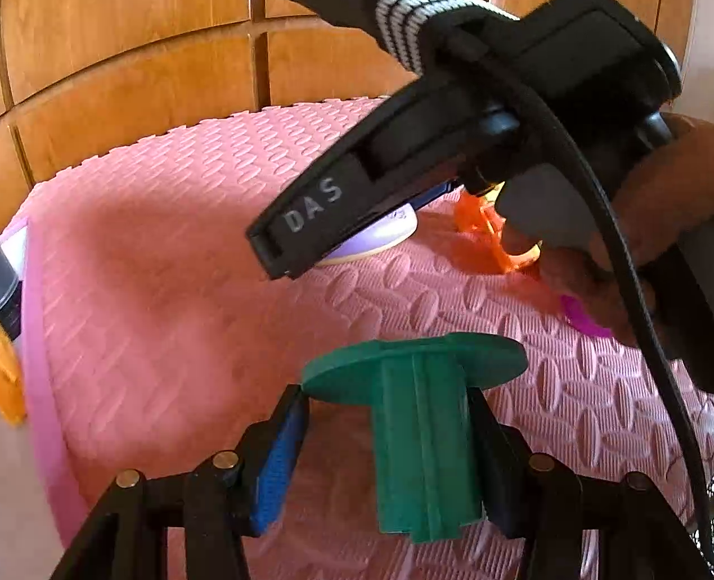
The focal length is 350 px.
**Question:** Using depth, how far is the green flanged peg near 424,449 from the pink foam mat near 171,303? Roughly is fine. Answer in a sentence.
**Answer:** The actual distance between the green flanged peg near 424,449 and the pink foam mat near 171,303 is close to 0.15 m.

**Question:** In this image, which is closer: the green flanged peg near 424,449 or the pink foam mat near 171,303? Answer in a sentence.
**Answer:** Out of the green flanged peg near 424,449 and the pink foam mat near 171,303, closest to the camera is the green flanged peg.

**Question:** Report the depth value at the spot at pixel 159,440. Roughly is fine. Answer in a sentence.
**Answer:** The spot at pixel 159,440 is at a depth of 0.11 m.

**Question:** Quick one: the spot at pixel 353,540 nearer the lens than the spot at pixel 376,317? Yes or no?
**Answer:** yes

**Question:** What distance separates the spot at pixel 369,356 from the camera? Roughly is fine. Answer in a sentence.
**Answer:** Measured from the camera, the spot at pixel 369,356 is 0.09 m away.

